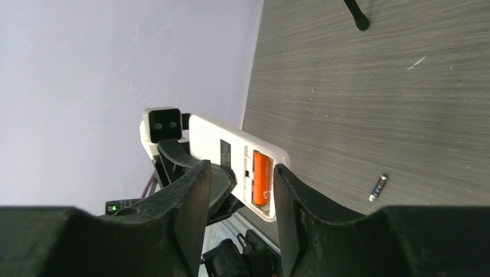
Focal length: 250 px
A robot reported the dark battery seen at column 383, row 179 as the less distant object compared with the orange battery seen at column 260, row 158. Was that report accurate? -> no
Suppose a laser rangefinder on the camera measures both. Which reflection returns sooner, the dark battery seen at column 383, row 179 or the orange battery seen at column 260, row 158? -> the orange battery
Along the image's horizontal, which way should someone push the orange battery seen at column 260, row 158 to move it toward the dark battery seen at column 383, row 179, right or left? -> right
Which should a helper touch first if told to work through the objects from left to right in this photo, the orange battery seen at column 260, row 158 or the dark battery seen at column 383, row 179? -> the orange battery
